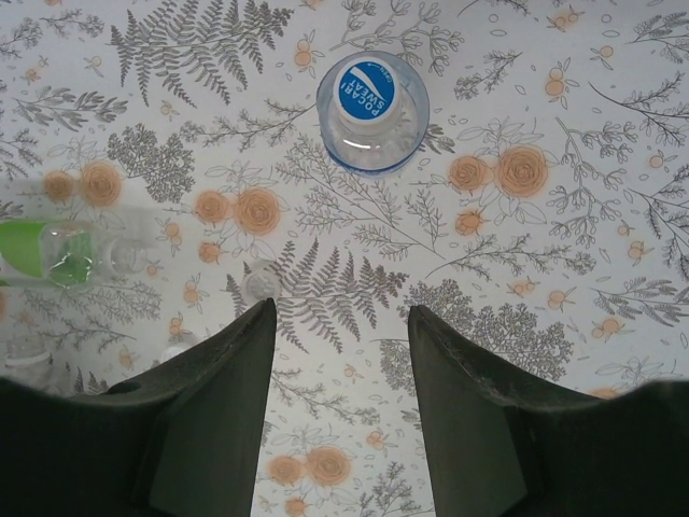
Suppose the blue-labelled bottle located at [371, 99] and the green-labelled bottle located at [62, 253] were shifted, keeping their distances from the camera, so it looked straight through both. Which would be at the back, the blue-labelled bottle located at [371, 99] or the green-labelled bottle located at [62, 253]?
The green-labelled bottle
Is the sign of range_to(the blue-labelled bottle located at [371, 99]) minus range_to(the green-labelled bottle located at [62, 253]) positive or negative?
Negative
With col = int(2 * x / width), which index would the green-labelled bottle located at [62, 253] get, column 0 or column 1?
Column 0
Would swinging the camera right bring the green-labelled bottle located at [62, 253] closer to the middle of the image?
No
